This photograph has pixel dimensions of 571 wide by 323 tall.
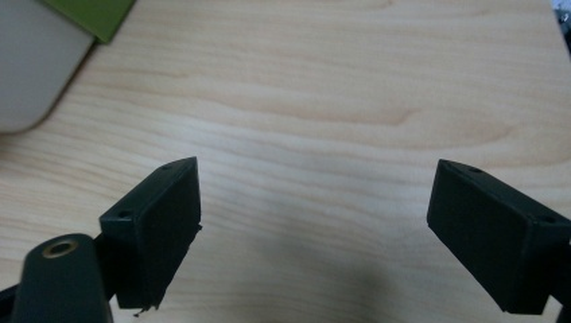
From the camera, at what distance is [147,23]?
20.5 centimetres

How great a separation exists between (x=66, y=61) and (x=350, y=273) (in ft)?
0.638

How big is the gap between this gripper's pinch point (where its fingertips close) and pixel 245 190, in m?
0.041

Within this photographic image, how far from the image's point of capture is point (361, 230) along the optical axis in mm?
131

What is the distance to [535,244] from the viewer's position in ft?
0.198

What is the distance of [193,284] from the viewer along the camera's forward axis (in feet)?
0.400

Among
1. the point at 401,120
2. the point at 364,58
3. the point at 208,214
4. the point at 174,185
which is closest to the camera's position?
the point at 174,185

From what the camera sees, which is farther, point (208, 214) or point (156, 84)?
point (156, 84)

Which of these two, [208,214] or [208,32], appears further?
[208,32]

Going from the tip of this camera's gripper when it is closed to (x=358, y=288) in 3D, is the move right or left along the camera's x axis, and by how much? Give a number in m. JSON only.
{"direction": "right", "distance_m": 0.021}

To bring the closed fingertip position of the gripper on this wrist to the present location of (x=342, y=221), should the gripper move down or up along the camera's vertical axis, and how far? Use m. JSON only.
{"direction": "down", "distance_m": 0.021}

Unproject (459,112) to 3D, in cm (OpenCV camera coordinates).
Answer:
(9.6, -2.7, 16.0)

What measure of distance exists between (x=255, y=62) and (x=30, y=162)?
134mm

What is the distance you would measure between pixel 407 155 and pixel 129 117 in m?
0.152

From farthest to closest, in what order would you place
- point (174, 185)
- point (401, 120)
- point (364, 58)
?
1. point (364, 58)
2. point (401, 120)
3. point (174, 185)

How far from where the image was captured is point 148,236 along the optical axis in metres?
0.064

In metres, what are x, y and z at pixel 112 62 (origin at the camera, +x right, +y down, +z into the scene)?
(-0.111, -0.063, 0.187)

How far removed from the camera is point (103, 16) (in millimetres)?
184

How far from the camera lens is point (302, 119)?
0.161 meters

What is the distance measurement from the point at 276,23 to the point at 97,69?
0.120 metres

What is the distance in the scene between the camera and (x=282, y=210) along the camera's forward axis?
0.447 feet

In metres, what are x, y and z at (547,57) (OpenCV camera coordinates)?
(0.161, -0.064, 0.179)

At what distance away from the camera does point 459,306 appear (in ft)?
0.379

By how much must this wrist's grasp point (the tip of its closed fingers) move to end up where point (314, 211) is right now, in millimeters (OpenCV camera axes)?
(5, 17, 23)

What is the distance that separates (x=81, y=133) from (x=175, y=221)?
0.402 feet

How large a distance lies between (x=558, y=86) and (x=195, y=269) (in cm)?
21.9

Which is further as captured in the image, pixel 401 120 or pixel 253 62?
pixel 253 62
